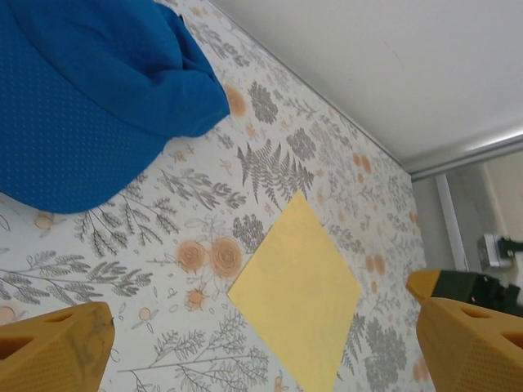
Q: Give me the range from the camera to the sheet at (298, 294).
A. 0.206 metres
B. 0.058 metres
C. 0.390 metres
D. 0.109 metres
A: C
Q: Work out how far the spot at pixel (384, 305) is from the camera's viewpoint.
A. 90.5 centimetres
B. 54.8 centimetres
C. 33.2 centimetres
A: B
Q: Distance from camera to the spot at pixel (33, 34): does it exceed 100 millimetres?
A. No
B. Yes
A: B
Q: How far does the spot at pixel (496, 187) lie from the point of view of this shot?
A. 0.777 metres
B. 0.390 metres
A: A
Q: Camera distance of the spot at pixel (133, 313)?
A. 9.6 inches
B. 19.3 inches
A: A
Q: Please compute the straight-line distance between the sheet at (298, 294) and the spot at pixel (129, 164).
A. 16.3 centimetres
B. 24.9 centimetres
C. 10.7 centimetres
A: B
